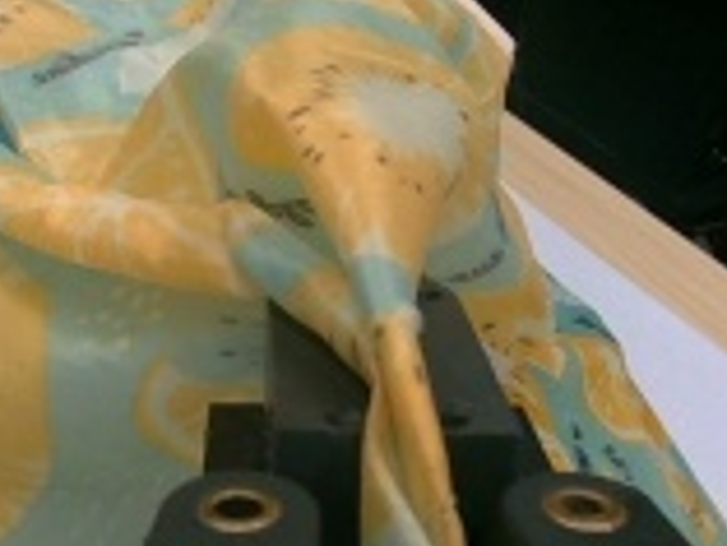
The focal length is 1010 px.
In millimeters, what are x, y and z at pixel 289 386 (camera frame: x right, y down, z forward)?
(-7, 10, 87)

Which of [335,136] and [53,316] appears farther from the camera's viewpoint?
[53,316]

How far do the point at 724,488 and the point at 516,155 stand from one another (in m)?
0.268

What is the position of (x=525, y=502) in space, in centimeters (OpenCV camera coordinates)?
(1.1, 1.6, 7.3)

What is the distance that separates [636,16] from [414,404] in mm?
1664

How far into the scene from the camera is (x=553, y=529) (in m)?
0.070

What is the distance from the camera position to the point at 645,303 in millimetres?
497

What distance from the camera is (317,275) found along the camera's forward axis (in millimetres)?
95

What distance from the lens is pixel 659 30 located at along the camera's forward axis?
5.349 ft

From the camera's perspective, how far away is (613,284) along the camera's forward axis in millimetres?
507

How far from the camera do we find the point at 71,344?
122 millimetres

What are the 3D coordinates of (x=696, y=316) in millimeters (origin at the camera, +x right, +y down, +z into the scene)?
(165, 22, 521)

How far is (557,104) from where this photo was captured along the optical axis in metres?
1.783

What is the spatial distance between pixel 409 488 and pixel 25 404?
6.4 cm

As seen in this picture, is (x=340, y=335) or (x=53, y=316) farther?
(x=53, y=316)

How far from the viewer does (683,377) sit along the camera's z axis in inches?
18.04

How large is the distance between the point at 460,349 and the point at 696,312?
45.8 cm

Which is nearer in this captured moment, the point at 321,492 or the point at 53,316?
the point at 321,492

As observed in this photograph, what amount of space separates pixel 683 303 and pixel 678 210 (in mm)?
1278

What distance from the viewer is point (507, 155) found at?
0.618m
